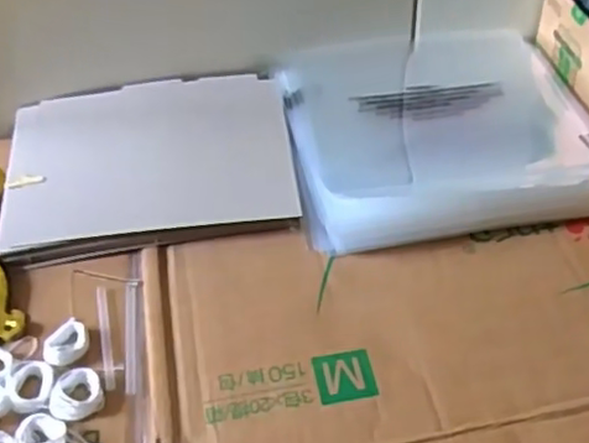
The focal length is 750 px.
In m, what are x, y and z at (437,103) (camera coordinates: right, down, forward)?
(0.115, -0.095, 0.601)

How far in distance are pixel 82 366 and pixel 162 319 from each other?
0.185 ft

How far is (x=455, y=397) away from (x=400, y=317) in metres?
0.063

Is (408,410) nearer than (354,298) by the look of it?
Yes

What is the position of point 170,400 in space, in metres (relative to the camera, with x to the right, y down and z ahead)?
(-0.071, 0.103, 0.431)

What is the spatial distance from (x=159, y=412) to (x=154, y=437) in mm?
16

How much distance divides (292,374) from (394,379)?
0.194ft

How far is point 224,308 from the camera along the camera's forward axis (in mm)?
477

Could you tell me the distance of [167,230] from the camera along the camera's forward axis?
0.528 meters

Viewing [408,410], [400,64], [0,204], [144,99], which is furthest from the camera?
[400,64]

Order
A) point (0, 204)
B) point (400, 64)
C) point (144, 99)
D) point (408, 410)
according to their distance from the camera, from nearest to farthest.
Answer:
point (408, 410) → point (0, 204) → point (144, 99) → point (400, 64)

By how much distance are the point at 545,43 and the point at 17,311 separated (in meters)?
0.475

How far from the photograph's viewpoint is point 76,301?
1.598ft

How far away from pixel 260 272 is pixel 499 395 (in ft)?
0.561

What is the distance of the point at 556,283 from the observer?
1.558ft

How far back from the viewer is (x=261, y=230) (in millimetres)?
525

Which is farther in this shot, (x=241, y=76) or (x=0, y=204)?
(x=241, y=76)

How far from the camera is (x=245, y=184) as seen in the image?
1.808 feet

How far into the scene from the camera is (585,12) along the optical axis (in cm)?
57.7

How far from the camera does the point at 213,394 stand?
0.430m

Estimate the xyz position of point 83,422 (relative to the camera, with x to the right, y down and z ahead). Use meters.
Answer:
(-0.118, 0.112, 0.420)

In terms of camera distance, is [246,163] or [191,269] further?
[246,163]

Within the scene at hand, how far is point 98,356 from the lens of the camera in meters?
0.452
